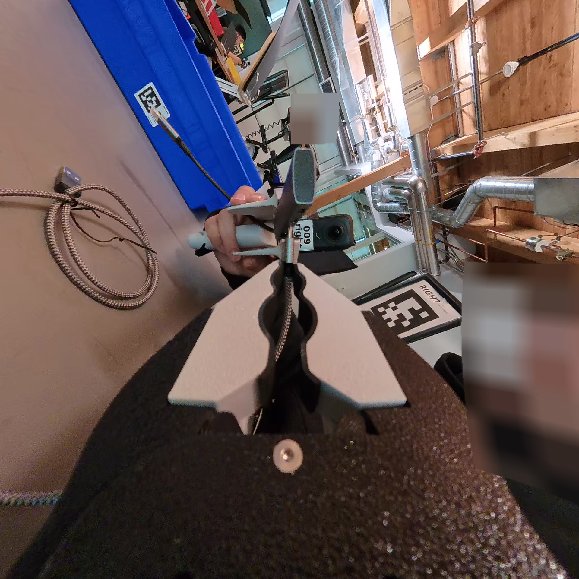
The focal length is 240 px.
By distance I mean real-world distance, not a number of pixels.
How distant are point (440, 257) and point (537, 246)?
2318mm

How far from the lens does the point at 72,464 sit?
12.2 cm

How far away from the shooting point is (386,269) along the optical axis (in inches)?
171.03

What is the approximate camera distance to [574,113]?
2126mm

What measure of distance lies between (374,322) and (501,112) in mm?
4174

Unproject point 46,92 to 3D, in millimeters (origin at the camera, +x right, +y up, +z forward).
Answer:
(-200, 162, 200)

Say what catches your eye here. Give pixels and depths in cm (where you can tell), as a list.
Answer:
- coiled braided cable (103, 250)
- blue bin (150, 56): 29.7 cm
- braided usb-c cable (288, 312)
- hub (299, 191): 9.7 cm

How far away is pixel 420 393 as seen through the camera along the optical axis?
66 millimetres

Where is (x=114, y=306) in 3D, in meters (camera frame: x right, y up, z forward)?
(-0.129, -0.013, 0.179)

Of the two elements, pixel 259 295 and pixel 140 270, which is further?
pixel 140 270

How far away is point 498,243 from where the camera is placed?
2.883 m

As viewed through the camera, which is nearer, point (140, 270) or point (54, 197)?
point (54, 197)

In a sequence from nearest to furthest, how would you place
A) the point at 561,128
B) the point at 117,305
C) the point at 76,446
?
1. the point at 76,446
2. the point at 117,305
3. the point at 561,128

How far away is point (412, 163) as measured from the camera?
3.531m

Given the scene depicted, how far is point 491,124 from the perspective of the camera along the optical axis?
9.806 feet

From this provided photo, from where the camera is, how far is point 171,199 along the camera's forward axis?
1.082ft

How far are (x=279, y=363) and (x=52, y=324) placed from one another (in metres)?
0.313

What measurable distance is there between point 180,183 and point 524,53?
12.558 ft
